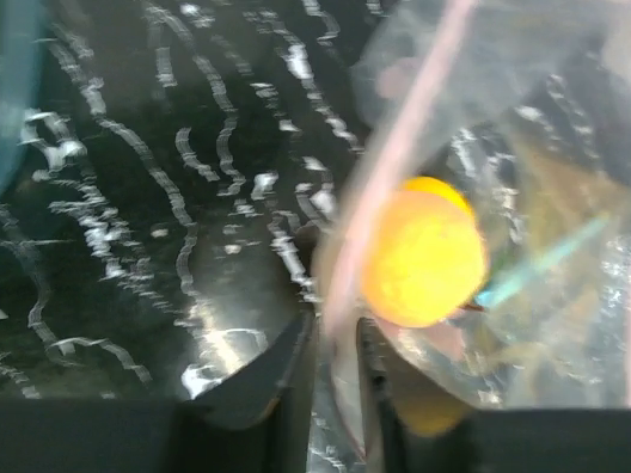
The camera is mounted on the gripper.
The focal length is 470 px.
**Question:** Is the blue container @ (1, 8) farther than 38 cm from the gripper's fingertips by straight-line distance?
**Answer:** no

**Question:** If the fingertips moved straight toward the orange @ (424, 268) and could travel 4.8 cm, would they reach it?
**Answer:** no

